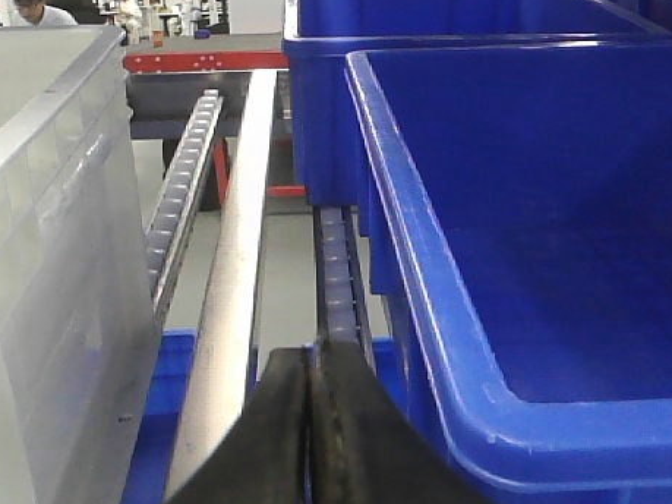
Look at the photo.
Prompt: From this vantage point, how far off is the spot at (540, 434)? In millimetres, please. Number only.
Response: 180

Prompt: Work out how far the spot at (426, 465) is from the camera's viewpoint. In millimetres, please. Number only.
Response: 88

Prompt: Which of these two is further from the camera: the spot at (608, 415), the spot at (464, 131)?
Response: spot at (464, 131)

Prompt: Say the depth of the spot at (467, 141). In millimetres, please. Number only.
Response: 617

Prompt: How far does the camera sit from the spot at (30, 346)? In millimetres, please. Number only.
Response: 275

